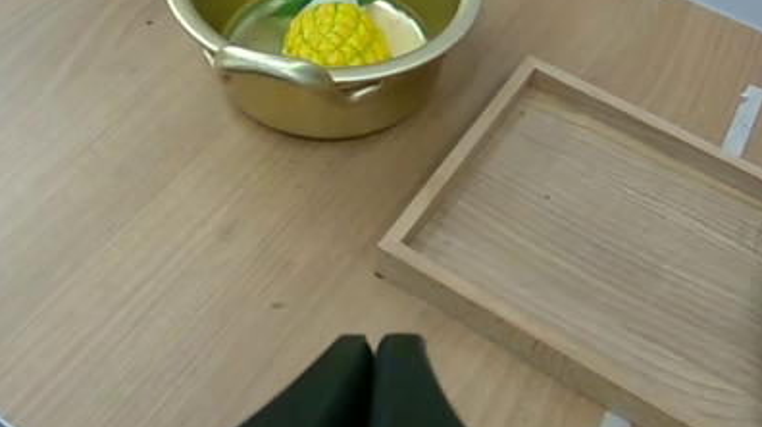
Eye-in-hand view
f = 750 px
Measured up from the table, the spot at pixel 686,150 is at 0.018 metres.
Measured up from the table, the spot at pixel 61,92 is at 0.000 metres.
